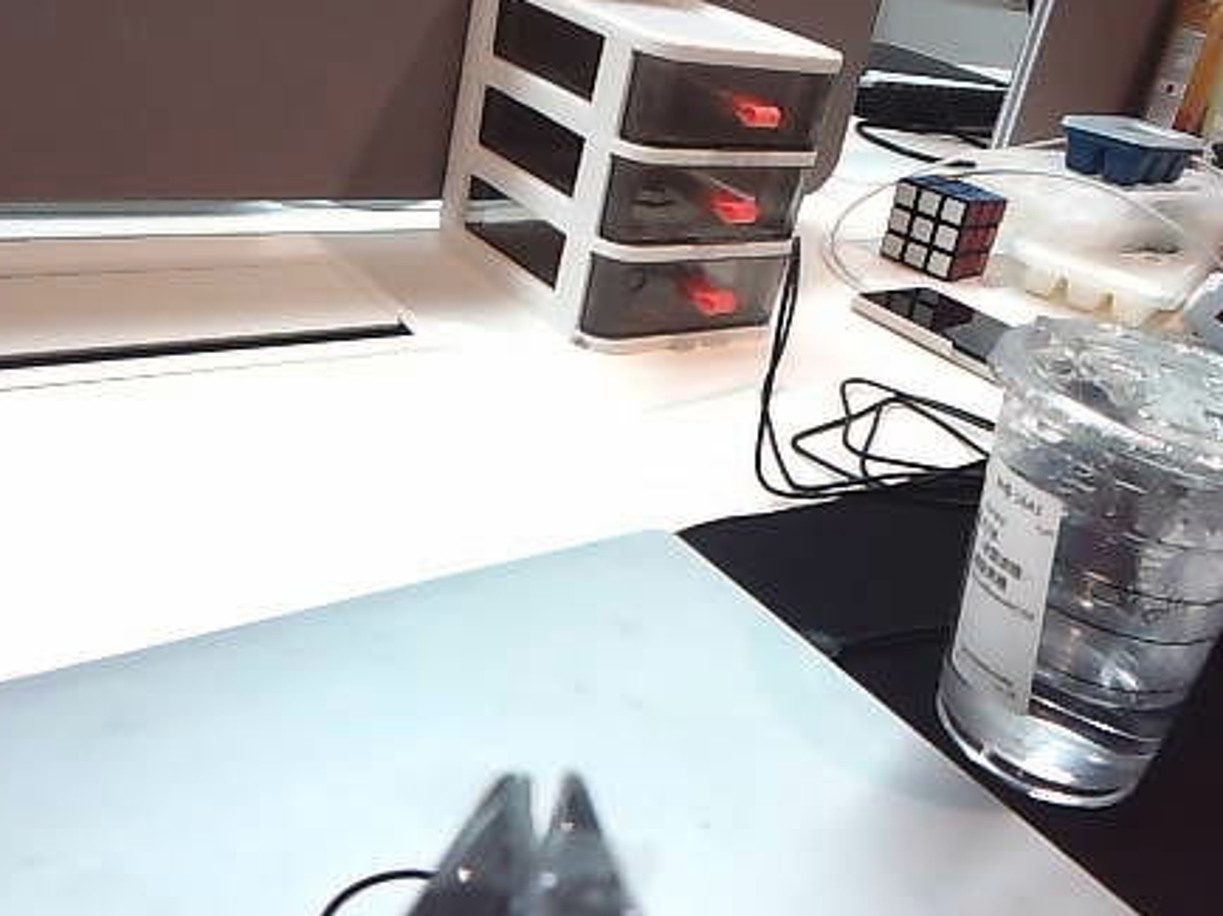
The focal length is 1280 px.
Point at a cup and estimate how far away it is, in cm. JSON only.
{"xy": [1120, 562], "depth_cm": 34.3}
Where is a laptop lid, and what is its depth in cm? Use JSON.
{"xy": [164, 759], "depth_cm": 29.2}
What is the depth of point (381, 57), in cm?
67.0
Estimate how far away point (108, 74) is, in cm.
59.3
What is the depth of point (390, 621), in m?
0.36
